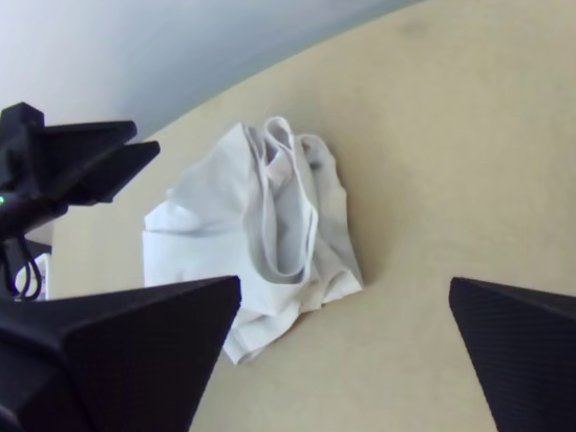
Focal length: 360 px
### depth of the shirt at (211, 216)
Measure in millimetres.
approx. 417 millimetres

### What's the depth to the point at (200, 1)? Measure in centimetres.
approx. 47.7 centimetres

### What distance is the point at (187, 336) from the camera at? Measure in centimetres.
approx. 8.1 centimetres

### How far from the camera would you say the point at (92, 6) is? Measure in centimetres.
approx. 44.2 centimetres

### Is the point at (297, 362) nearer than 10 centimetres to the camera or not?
no

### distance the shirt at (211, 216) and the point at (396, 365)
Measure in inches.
approx. 10.1 inches

